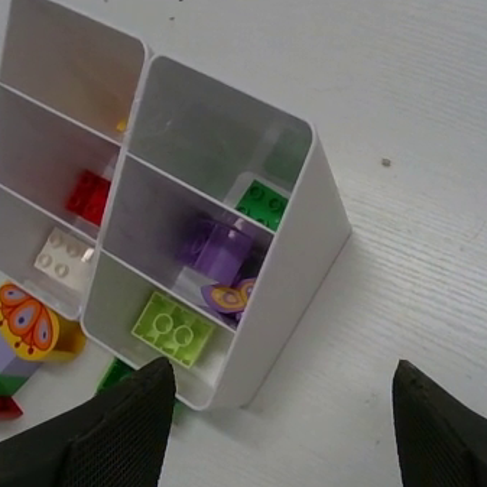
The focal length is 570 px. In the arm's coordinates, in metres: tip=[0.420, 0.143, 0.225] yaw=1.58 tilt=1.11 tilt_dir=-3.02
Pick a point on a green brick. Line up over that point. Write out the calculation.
Green brick: at (178, 331)
Going straight down, the gripper lands at: (370, 406)
Gap right in the picture ≈ -0.120 m
Gap up in the picture ≈ 0.047 m
Picture right, in the arm's axes = (cos(yaw), sin(yaw)) = (cos(1.58), sin(1.58)) = (-0.009, 1.000)
Picture up, in the arm's axes = (-sin(yaw), cos(yaw)) = (-1.000, -0.009)
Move = gap right × picture right + gap up × picture up = -0.120 × (-0.009, 1.000) + 0.047 × (-1.000, -0.009) = (-0.046, -0.120) m
New position = tip + move = (0.420, 0.143) + (-0.046, -0.120) = (0.374, 0.023) m
Length of the move = √((-0.046)² + (-0.120)²) = 0.129 m
Lined up already (within 0.02 m)? 0.129 ≥ 0.02, so no
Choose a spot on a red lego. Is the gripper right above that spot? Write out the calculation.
Red lego: at (88, 197)
Going straight down, the gripper lands at: (370, 406)
Gap right in the picture ≈ -0.191 m
Gap up in the picture ≈ 0.144 m
Picture right, in the arm's axes = (cos(yaw), sin(yaw)) = (cos(1.58), sin(1.58)) = (-0.009, 1.000)
Picture up, in the arm's axes = (-sin(yaw), cos(yaw)) = (-1.000, -0.009)
Move = gap right × picture right + gap up × picture up = -0.191 × (-0.009, 1.000) + 0.144 × (-1.000, -0.009) = (-0.142, -0.192) m
New position = tip + move = (0.420, 0.143) + (-0.142, -0.192) = (0.278, -0.049) m
Length of the move = √((-0.142)² + (-0.192)²) = 0.239 m
Lined up (within 0.02 m)? 0.239 ≥ 0.02, so no
